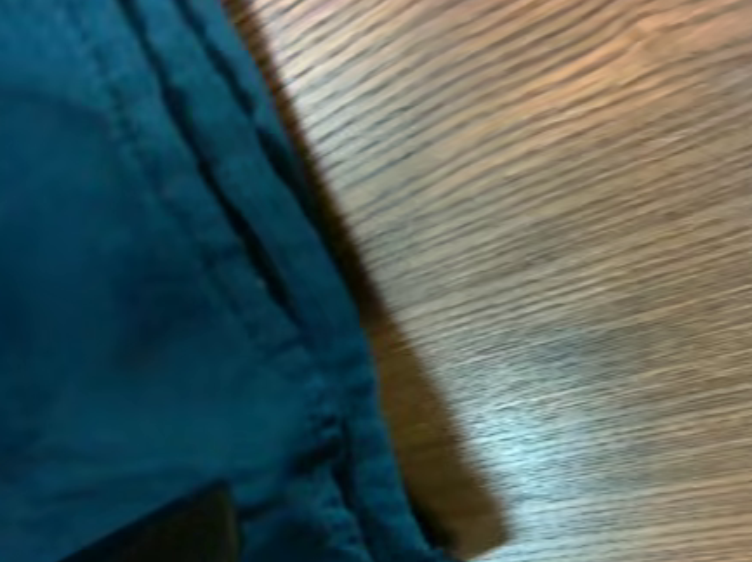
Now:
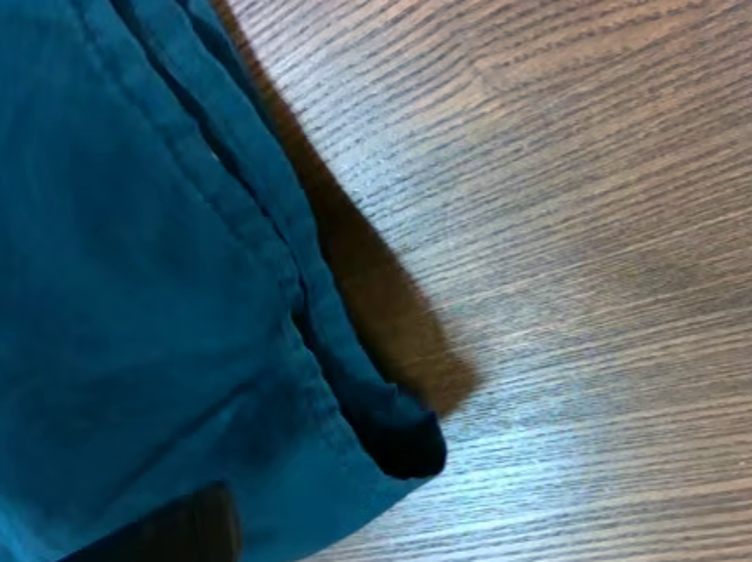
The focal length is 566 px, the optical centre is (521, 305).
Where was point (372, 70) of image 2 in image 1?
[487, 32]
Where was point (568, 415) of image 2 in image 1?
[703, 470]
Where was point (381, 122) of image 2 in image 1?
[492, 102]
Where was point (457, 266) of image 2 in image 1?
[578, 289]
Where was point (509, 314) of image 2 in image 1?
[641, 349]
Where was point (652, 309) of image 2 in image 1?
out of view
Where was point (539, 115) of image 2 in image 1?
[716, 94]
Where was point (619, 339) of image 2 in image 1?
out of view
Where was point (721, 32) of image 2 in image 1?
out of view
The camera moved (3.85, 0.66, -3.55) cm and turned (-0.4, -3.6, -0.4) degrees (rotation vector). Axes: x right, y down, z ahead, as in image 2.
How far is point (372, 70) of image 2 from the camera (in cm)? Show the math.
In image 1: (487, 32)
Lens distortion: small
Without the rotation = (487, 32) rotated by (0.4, 3.6, 0.4) degrees = (524, 27)
Parallax in x = 524 − 372 = 152 px
Pixels from centre = 524 − 521 = 3 px
Depth = (focal length × move right − pixels from centre × move ahead) / parallax = (566 × 3.85 − 3 × (-3.55)) / 152 = (2179.1 − (-10.65)) / 152 = 2189.75 / 152 = 14.4 cm
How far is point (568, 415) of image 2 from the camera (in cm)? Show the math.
In image 1: (703, 470)
Lens distortion: small
Without the rotation = (703, 470) rotated by (0.4, 3.6, 0.4) degrees = (742, 471)
Parallax in x = 742 − 568 = 174 px
Pixels from centre = 742 − 521 = 221 px
Depth = (focal length × move right − pixels from centre × move ahead) / parallax = (566 × 3.85 − 221 × (-3.55)) / 174 = (2179.1 − (-784.55)) / 174 = 2963.65 / 174 = 17.0 cm
